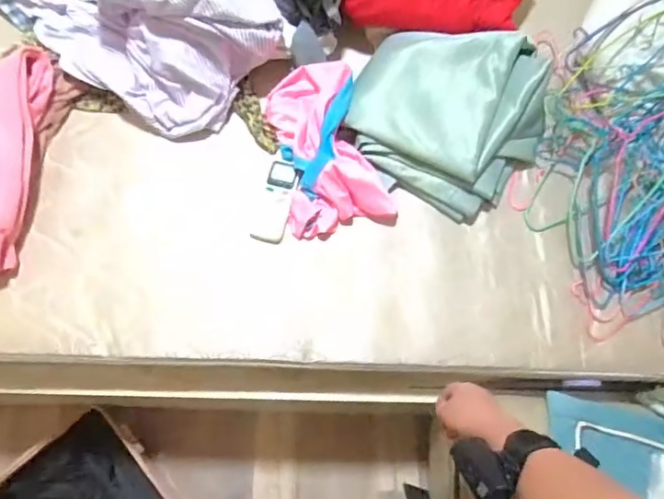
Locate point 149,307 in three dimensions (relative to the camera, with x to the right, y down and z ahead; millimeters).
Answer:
(-309, 97, 883)

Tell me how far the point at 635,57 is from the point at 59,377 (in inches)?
46.29

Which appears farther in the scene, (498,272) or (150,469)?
(150,469)

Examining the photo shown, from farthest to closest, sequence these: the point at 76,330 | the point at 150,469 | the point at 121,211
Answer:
1. the point at 150,469
2. the point at 121,211
3. the point at 76,330

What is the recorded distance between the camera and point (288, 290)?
908 mm

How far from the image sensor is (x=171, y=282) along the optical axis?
903mm

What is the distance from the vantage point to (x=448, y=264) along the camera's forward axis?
3.041 ft

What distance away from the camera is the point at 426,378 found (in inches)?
36.09

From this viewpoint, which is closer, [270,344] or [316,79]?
[270,344]

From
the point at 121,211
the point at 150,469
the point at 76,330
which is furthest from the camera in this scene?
the point at 150,469

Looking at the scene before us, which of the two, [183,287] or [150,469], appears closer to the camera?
[183,287]

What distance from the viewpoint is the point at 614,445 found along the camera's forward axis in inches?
33.12

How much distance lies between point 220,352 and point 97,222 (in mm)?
333

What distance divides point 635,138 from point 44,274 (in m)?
1.092

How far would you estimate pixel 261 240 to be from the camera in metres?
0.925

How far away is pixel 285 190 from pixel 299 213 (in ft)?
0.183

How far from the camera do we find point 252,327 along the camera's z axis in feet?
2.919

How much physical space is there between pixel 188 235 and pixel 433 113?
1.624 feet

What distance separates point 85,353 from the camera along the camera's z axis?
2.813 ft

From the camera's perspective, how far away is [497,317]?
0.894 metres

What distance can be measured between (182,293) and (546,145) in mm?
730

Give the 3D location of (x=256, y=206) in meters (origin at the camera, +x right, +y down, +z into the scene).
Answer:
(-0.137, -0.077, 0.944)

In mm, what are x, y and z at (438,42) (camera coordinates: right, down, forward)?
(198, -384, 970)
